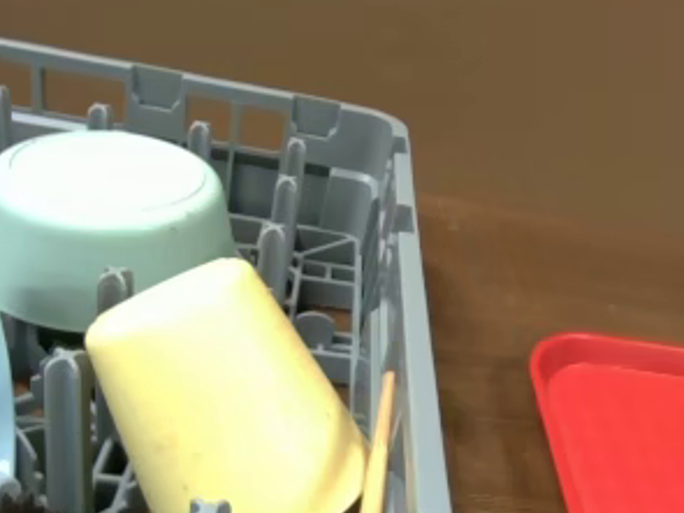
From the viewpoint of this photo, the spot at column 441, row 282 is 499 millimetres away.
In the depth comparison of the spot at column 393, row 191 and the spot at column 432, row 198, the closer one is the spot at column 393, row 191.
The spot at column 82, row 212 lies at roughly 313 millimetres from the camera.
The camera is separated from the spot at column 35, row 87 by 467 millimetres.
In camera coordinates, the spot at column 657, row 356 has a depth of 438 millimetres.
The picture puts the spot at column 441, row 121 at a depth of 594 millimetres.
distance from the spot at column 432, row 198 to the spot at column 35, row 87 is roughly 296 millimetres
